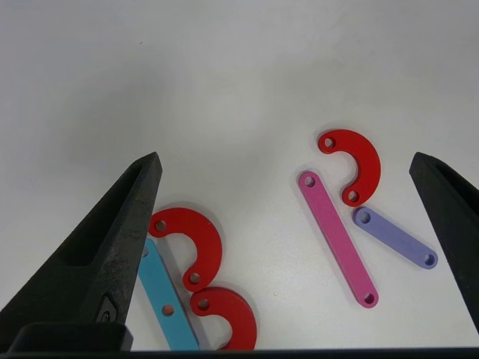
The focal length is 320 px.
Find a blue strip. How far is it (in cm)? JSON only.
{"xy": [152, 270], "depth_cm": 25.1}
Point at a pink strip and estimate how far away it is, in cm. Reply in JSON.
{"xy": [314, 191], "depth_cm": 27.4}
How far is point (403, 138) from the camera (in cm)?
29.1
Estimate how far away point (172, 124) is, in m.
0.266
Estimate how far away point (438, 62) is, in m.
0.297
